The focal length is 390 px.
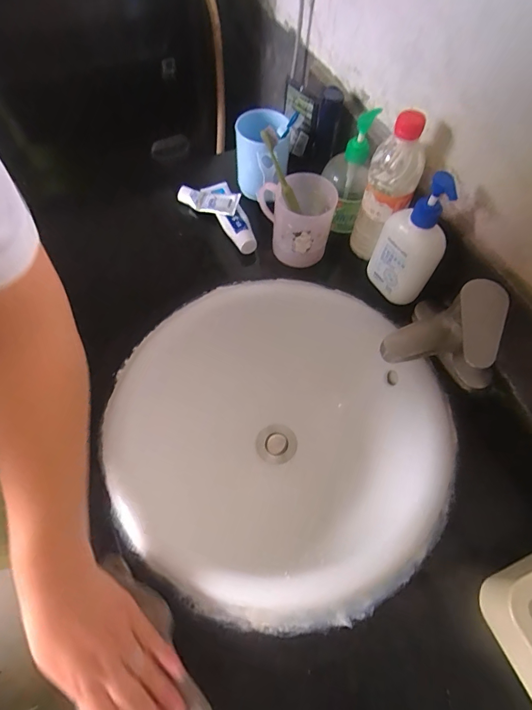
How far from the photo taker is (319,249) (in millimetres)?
567

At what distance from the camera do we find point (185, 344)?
0.572 meters

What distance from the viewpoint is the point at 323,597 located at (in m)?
0.385

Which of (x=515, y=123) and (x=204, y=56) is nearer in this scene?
(x=515, y=123)

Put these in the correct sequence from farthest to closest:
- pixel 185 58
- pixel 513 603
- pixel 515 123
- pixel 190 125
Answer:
pixel 190 125
pixel 185 58
pixel 515 123
pixel 513 603

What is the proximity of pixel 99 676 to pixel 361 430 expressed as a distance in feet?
1.297

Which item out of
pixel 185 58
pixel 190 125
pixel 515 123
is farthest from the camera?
pixel 190 125

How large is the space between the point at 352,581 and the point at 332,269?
45.3cm

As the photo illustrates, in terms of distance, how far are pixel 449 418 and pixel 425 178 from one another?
0.319 m

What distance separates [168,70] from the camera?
77.1 centimetres

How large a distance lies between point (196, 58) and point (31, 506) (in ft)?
2.859

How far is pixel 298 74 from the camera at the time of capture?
2.388 ft

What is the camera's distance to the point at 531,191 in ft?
1.631

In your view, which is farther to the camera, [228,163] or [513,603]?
[228,163]

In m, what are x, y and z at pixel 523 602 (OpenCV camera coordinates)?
(0.234, 0.225, 0.356)

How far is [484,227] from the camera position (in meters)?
0.467

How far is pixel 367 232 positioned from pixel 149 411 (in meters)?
0.406

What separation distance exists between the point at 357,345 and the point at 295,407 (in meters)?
0.133

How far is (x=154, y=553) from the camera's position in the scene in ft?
1.315

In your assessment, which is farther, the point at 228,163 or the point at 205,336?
the point at 228,163

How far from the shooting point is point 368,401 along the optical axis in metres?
0.554

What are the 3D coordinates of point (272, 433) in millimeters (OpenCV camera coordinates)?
(10, 118, 592)

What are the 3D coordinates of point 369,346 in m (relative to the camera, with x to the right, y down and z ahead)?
(0.142, -0.012, 0.536)
